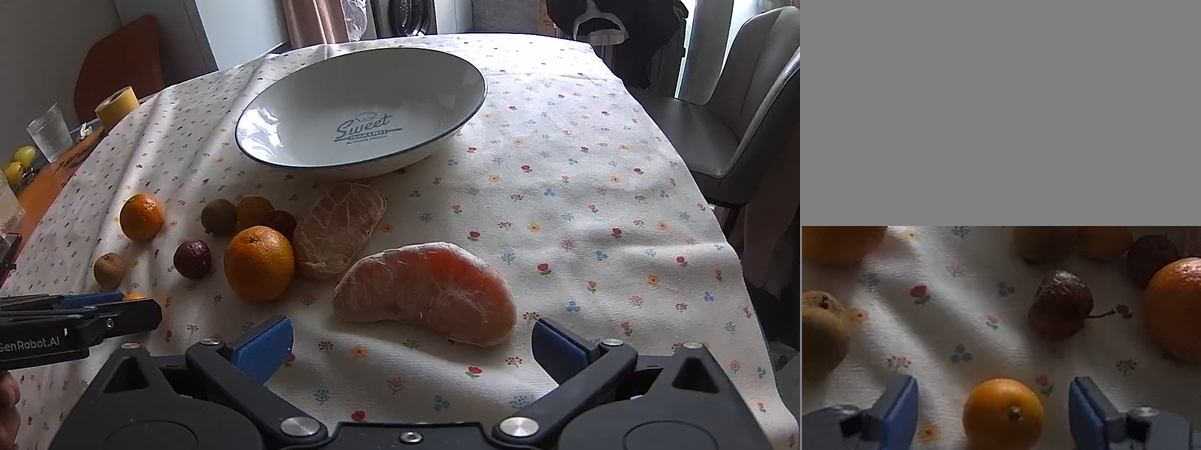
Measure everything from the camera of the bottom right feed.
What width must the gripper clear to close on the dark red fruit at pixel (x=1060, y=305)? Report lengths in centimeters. roughly 2.0 cm
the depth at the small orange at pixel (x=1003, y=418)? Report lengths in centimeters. That's 14.3 cm.
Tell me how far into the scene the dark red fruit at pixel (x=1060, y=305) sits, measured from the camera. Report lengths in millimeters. That's 180 mm.
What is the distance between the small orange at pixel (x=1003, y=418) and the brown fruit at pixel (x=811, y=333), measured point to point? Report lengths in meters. About 0.060 m apart.
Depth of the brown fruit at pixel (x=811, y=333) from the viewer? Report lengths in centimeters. Somewhere near 14.6 cm.
